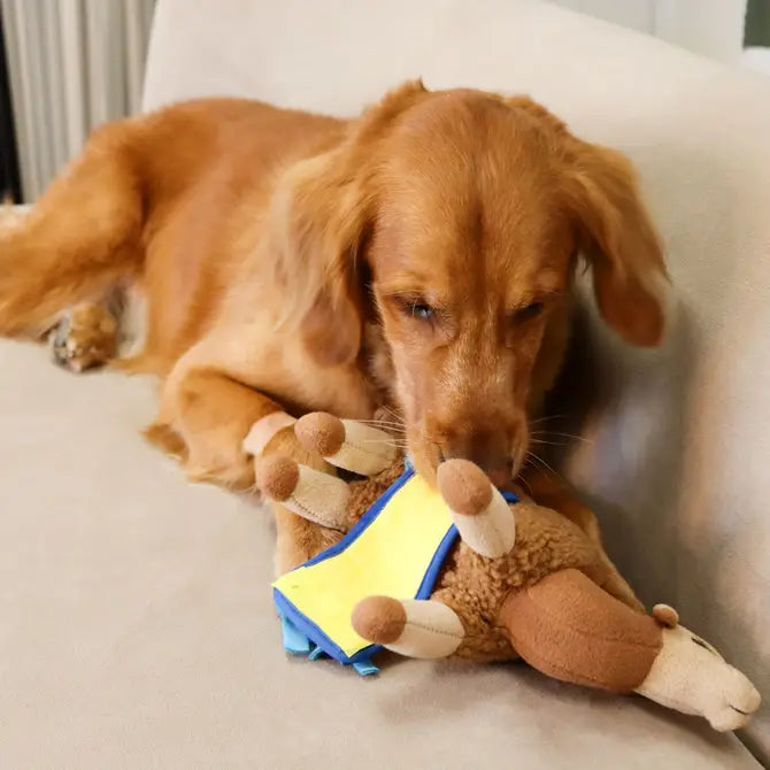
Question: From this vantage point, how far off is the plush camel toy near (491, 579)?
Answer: 78.6cm

